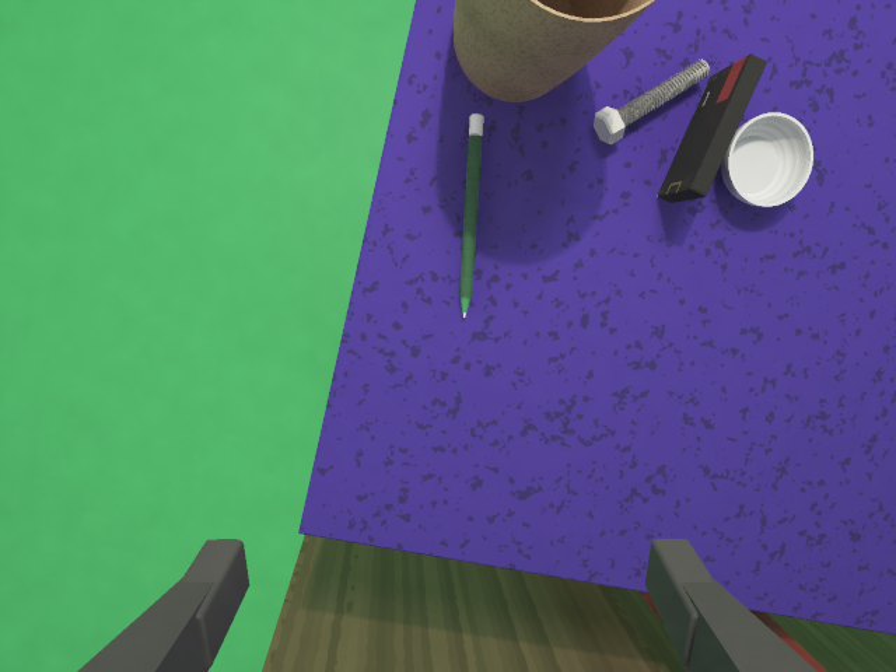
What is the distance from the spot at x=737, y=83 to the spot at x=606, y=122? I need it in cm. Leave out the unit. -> 7
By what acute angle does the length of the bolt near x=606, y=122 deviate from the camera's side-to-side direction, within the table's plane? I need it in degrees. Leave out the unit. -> 31
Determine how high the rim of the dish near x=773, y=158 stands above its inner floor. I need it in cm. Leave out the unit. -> 2
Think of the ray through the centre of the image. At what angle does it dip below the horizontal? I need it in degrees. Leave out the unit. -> 79
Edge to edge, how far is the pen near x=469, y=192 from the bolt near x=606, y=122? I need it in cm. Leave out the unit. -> 7
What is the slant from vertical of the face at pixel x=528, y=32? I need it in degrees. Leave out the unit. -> 0
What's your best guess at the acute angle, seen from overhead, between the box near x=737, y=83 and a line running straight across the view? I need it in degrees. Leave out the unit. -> 67
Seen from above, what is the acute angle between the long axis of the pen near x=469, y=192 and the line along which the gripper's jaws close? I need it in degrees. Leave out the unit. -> 87
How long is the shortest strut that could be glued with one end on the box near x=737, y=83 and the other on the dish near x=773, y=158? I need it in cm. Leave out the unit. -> 1
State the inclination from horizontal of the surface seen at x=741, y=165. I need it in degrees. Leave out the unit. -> 0
